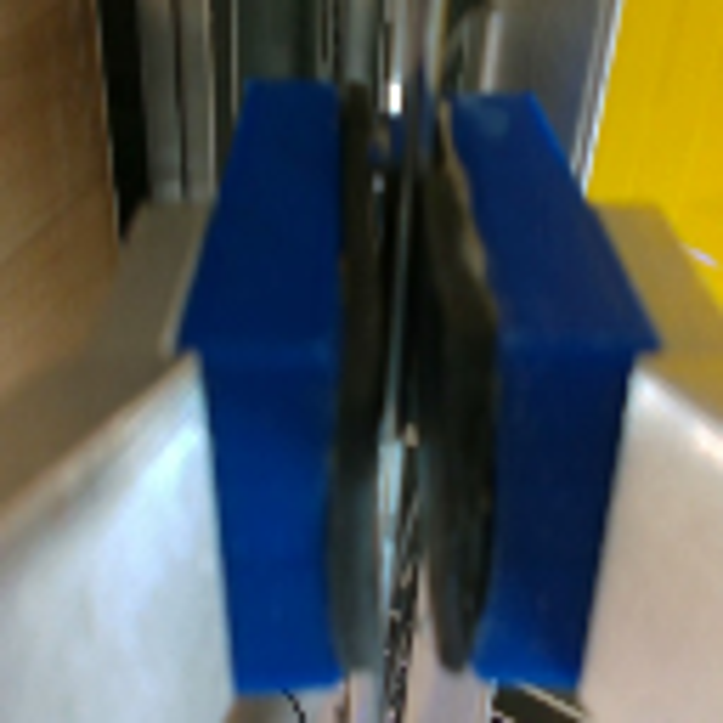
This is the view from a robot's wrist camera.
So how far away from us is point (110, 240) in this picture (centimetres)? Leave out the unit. 21.4
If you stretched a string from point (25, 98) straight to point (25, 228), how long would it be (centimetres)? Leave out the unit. 2.4
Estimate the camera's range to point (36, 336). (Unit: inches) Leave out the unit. 7.5
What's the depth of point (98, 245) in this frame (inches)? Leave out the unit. 8.3
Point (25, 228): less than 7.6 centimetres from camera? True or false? False
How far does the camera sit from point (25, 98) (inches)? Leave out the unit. 6.8
